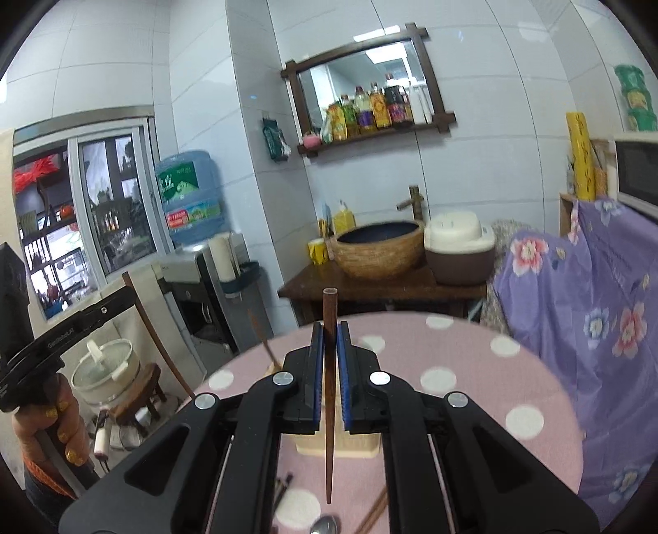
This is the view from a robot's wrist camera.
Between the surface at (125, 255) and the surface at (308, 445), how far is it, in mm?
1143 millimeters
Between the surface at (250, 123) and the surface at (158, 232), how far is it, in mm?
674 millimeters
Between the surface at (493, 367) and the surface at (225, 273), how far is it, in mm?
891 millimeters
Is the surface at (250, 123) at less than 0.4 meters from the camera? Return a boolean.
false
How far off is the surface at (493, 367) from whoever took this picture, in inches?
15.2 inches
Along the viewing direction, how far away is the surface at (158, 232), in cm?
102.4 centimeters
